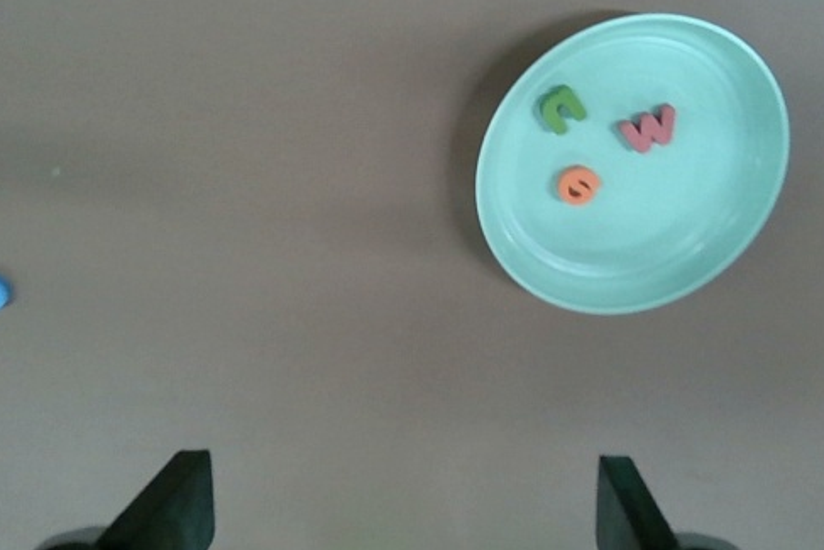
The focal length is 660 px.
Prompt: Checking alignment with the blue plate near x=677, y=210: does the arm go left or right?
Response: right

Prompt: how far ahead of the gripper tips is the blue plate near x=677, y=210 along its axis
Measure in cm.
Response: 28.6

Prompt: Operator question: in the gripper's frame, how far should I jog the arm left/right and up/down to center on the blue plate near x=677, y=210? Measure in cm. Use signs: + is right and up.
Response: (16.5, 4.1)

